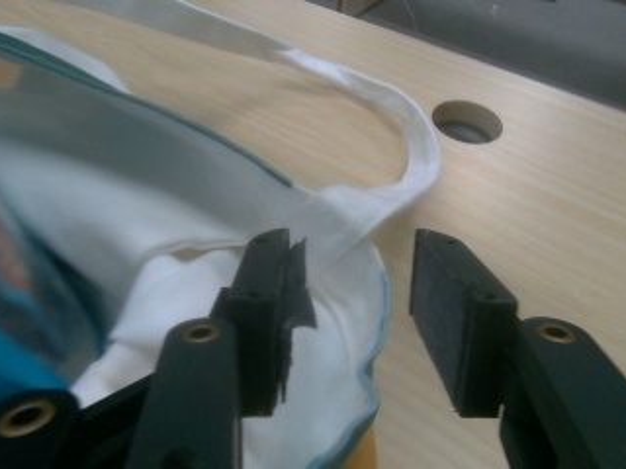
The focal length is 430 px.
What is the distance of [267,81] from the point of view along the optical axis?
0.324 metres

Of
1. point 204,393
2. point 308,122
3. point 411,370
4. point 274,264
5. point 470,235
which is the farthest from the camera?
point 308,122

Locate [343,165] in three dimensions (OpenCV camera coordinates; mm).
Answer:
(19, -45, 274)

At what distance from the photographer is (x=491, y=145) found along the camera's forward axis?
0.290 metres

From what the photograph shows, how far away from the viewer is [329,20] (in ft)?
1.269

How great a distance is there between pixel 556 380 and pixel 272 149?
0.242 metres

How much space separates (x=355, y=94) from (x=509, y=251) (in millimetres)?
162

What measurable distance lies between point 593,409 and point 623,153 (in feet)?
1.011

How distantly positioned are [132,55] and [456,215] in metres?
0.272

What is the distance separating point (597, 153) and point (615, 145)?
19mm

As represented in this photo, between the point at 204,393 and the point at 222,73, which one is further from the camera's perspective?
the point at 222,73

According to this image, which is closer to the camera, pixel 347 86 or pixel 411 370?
pixel 411 370

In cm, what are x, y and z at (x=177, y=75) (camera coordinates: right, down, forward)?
(-10.2, -12.0, 31.8)

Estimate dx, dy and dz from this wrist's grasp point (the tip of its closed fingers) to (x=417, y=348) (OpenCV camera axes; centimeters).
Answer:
(4.0, 4.7, 8.6)

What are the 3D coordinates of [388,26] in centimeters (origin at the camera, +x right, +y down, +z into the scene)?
(32.2, -89.1, 181.0)

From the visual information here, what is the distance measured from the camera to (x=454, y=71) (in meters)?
0.345

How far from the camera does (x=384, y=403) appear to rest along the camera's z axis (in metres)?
0.183

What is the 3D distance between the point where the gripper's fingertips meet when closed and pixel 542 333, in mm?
53

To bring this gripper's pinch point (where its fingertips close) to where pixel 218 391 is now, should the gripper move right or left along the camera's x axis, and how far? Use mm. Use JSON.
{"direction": "left", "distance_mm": 21}

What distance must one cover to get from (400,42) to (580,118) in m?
0.157

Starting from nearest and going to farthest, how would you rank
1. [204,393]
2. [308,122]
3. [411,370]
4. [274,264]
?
[204,393], [274,264], [411,370], [308,122]

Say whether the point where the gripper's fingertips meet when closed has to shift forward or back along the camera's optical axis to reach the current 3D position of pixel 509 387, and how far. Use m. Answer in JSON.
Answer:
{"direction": "back", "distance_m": 0.040}

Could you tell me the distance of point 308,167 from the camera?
0.272 metres

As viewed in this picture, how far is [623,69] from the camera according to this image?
1686 millimetres

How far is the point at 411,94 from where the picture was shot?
0.322 meters

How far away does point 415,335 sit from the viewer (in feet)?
0.665

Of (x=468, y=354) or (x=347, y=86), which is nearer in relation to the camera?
(x=468, y=354)
